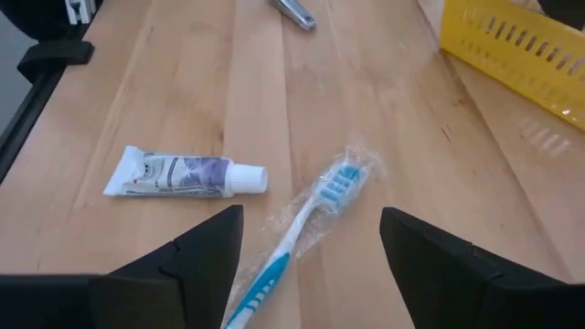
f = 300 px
Need depth of the small white tube at 183,174 from the camera. I need it in inches.
The camera is separated from the small white tube at 183,174 by 6.7 in.
Grasp planning: width of the small white tube at 183,174? I need it in inches.
A grasp on the small white tube at 183,174 requires a jaw opening of about 0.9 in.
